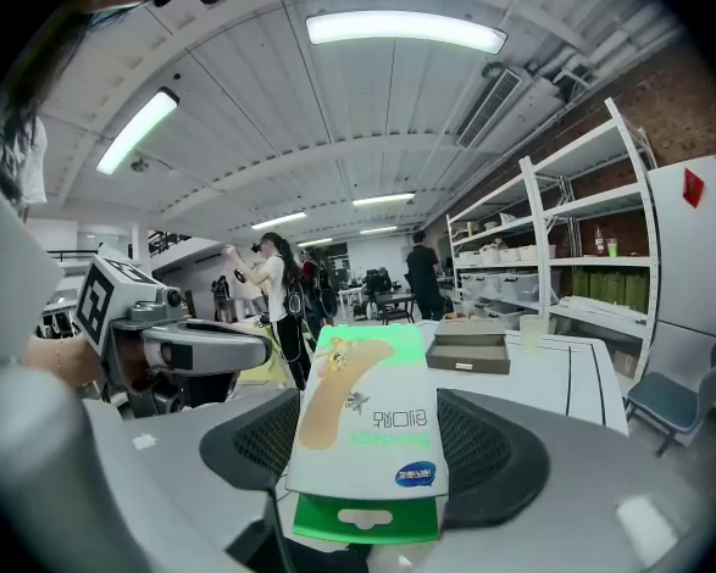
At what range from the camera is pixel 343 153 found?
7.149 feet

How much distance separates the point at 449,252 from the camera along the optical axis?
4.070 metres

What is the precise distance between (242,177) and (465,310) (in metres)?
4.024

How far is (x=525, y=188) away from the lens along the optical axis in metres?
1.524

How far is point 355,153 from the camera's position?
2.199 meters

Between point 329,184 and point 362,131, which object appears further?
point 329,184

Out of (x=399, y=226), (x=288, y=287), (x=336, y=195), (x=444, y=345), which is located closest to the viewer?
(x=444, y=345)

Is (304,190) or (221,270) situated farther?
(221,270)

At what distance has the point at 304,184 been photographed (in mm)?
3093

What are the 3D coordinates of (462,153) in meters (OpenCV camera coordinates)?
(1.724, -2.275, 2.475)

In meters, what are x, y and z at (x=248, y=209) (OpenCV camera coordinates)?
(-2.308, -1.647, 3.455)

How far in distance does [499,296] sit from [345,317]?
3.520 metres

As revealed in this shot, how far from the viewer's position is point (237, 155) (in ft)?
6.296

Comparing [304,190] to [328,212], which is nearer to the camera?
[304,190]

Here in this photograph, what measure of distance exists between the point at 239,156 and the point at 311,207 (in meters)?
2.262

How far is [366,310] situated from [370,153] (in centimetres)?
329.1

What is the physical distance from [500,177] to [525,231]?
106.7 cm

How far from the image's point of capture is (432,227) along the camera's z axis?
5.279 meters

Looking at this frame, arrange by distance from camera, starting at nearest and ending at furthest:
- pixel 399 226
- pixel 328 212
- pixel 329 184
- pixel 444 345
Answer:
pixel 444 345, pixel 329 184, pixel 328 212, pixel 399 226

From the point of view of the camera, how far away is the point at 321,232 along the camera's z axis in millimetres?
5584

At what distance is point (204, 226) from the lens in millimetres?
3465

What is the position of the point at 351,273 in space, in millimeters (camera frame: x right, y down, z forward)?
(-192, -397, 5701)

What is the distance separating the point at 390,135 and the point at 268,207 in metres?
2.862
